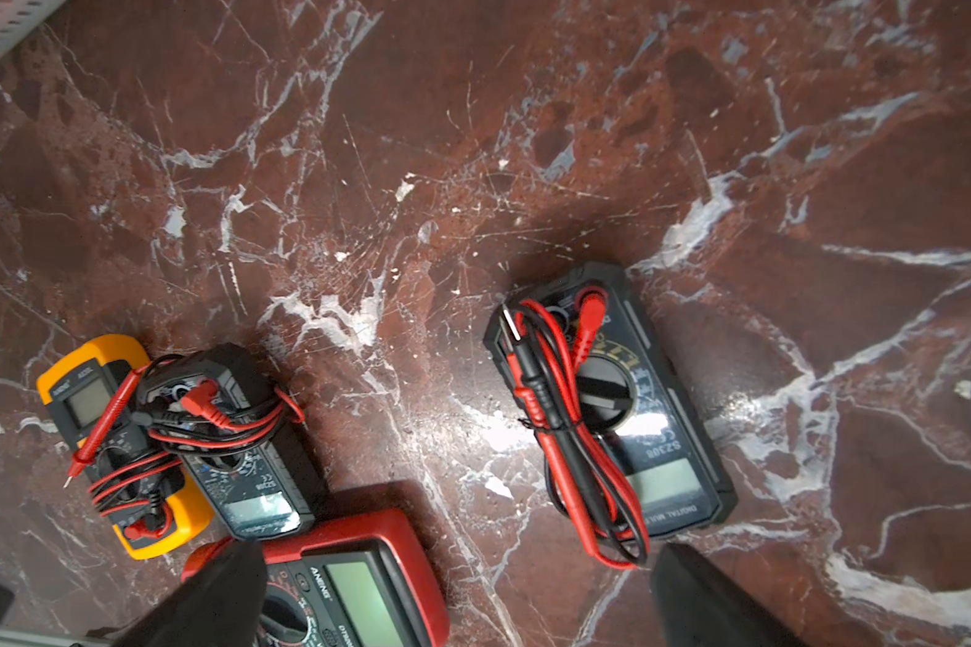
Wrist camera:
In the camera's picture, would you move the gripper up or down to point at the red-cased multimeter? down
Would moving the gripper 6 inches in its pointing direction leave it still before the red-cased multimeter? no
